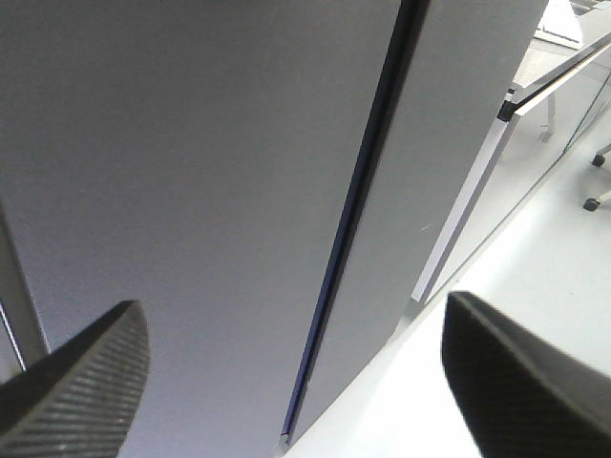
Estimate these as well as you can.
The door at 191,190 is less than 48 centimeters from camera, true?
Yes.
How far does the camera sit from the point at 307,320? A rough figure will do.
About 73 centimeters.
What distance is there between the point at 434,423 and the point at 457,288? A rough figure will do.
Around 69 centimeters.
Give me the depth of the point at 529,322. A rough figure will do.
Roughly 175 centimeters from the viewpoint.
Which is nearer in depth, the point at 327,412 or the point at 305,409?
The point at 305,409 is in front.
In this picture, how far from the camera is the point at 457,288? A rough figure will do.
Estimated at 186 centimeters.
